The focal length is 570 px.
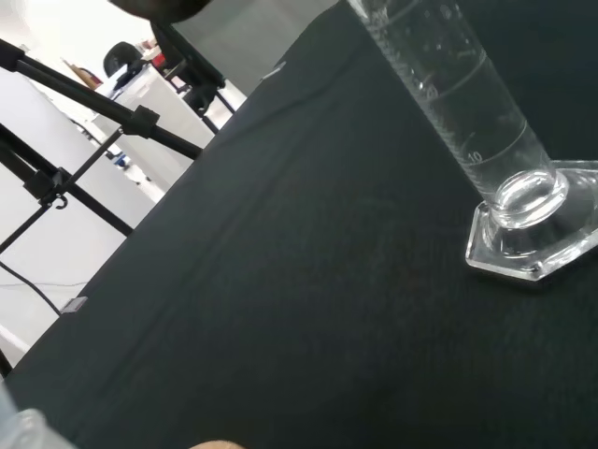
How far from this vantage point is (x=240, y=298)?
35.8 cm

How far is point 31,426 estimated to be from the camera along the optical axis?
0.16 metres

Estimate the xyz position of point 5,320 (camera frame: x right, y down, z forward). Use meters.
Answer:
(-0.983, 0.315, 1.911)

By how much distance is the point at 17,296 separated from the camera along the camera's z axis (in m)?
1.97

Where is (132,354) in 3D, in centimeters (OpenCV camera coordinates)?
(-12.0, 9.1, 40.6)

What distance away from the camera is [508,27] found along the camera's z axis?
1.289 feet

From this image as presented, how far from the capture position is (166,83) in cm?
274.3

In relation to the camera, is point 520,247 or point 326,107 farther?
point 326,107

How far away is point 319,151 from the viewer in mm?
461

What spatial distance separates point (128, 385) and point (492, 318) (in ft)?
0.83

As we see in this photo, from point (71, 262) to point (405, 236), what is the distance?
82.93 inches

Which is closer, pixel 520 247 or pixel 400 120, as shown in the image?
pixel 520 247

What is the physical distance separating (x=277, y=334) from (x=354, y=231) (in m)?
0.07

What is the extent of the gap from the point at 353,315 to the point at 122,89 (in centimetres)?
273.7

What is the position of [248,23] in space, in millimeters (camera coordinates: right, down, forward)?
(-174, -656, 1867)

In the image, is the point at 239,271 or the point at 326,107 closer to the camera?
the point at 239,271

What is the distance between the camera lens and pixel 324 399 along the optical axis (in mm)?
238

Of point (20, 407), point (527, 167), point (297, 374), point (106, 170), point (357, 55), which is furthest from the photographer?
point (106, 170)

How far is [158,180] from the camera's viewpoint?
2959 mm

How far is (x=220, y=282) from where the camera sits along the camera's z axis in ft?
1.30

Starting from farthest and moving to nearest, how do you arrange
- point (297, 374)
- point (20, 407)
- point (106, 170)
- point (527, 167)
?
point (106, 170), point (20, 407), point (297, 374), point (527, 167)

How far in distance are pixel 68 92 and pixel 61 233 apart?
62.07 inches

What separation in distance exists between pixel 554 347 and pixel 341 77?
43.5 centimetres
